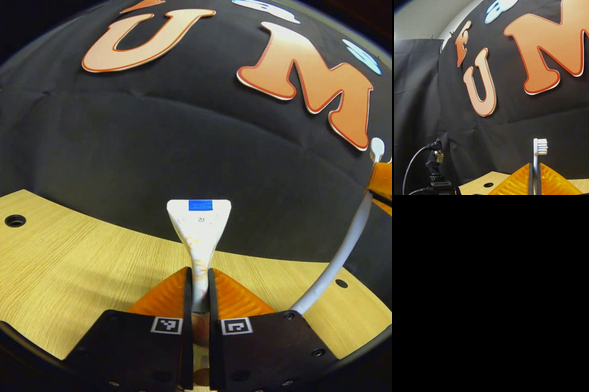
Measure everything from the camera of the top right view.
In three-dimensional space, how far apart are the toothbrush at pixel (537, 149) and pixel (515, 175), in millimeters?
46 millimeters
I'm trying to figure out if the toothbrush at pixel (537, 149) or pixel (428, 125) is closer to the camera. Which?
the toothbrush at pixel (537, 149)
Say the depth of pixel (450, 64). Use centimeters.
88.0 centimeters
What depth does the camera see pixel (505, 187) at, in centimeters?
7.8 centimeters
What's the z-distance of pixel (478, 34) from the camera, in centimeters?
59.6 centimeters
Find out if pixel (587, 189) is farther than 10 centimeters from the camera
yes
